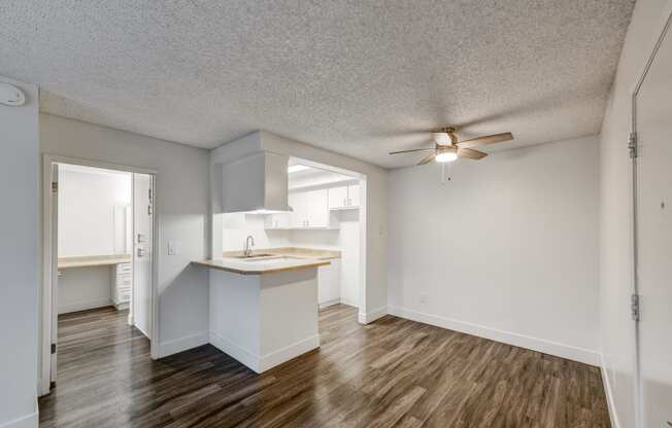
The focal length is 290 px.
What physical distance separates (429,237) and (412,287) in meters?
0.83

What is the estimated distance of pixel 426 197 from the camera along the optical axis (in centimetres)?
429

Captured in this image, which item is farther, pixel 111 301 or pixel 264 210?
pixel 111 301

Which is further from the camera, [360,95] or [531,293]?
[531,293]

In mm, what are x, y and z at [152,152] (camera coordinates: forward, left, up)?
(3146, 2028, 676)

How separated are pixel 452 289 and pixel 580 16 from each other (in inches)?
132

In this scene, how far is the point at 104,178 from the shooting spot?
206 inches

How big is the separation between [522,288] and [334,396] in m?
2.56

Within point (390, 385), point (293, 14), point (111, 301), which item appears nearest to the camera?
point (293, 14)

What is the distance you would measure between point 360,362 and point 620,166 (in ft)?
8.86

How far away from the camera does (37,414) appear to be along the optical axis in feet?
6.46

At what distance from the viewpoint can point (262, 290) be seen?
111 inches

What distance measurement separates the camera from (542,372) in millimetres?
2828

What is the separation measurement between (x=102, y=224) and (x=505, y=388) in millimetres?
6475

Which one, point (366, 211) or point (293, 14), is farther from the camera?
point (366, 211)

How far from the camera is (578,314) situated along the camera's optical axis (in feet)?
10.1

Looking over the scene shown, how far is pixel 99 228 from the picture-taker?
514 cm

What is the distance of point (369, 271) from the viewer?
432 cm

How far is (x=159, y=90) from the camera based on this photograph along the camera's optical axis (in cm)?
207

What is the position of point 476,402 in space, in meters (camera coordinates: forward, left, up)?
(2.37, -1.17, -1.57)

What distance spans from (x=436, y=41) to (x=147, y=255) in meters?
3.73

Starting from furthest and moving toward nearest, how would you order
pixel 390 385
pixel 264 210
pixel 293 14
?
pixel 264 210 → pixel 390 385 → pixel 293 14

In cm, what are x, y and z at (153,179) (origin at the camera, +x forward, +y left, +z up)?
(319, 204, 39)
